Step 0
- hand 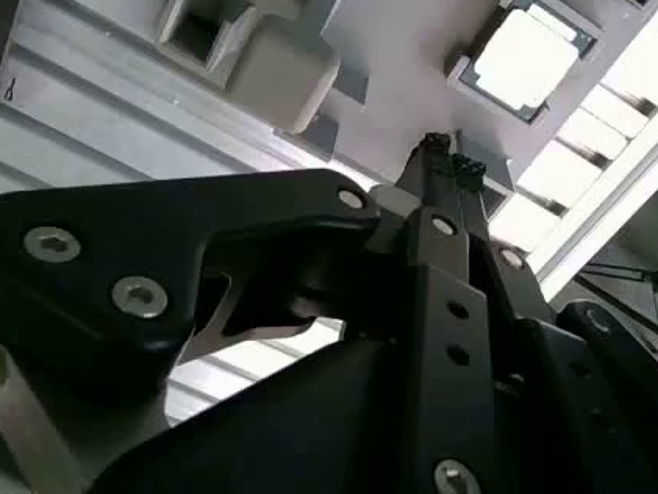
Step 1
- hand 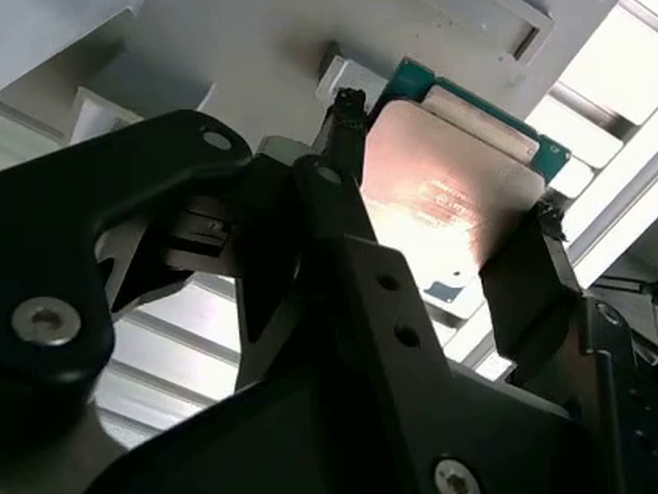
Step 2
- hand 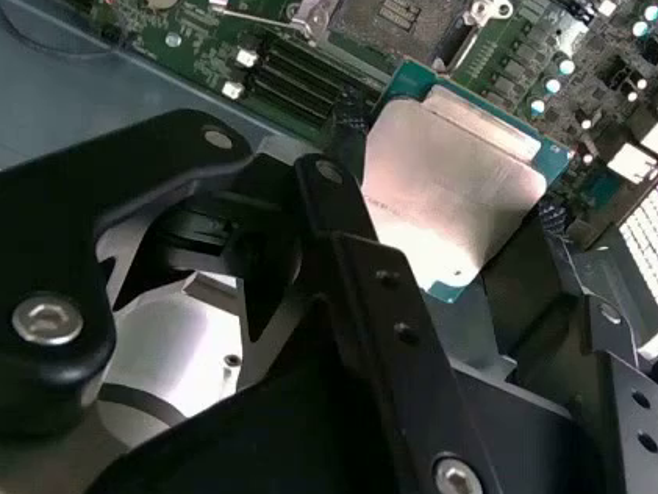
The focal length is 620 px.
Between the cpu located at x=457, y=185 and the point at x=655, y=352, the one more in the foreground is the cpu located at x=457, y=185.
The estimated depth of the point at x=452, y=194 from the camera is one hundred forty millimetres.
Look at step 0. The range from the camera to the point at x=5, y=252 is seventy-four millimetres.
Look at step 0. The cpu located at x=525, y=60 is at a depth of three hundred five millimetres.
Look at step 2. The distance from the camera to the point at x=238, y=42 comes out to three hundred thirty-eight millimetres.
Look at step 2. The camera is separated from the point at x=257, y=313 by one hundred eight millimetres.
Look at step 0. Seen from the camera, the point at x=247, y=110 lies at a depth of two hundred six millimetres.
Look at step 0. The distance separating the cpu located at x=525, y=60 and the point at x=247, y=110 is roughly one hundred sixty-nine millimetres.
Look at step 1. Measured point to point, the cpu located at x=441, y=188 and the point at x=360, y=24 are one hundred one millimetres apart.
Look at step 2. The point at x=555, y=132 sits three hundred forty-six millimetres from the camera.
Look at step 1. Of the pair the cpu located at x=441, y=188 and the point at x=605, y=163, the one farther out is the point at x=605, y=163.
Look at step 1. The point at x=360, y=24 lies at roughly two hundred fifteen millimetres from the camera.
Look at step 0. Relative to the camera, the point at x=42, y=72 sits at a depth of three hundred sixty-four millimetres.
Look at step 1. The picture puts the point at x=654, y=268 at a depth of one thousand two hundred seventy-six millimetres.
